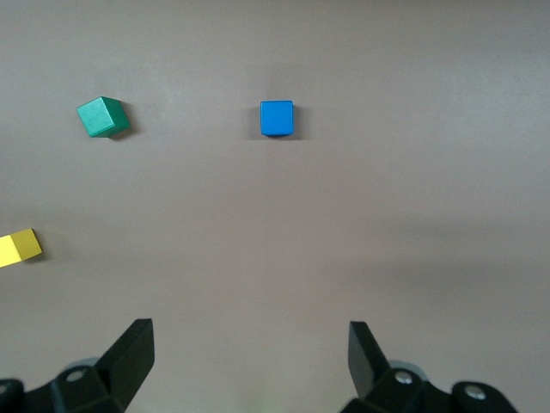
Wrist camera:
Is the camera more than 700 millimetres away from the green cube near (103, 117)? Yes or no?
no

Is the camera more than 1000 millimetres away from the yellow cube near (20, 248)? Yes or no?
no

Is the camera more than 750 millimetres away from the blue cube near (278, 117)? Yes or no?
no

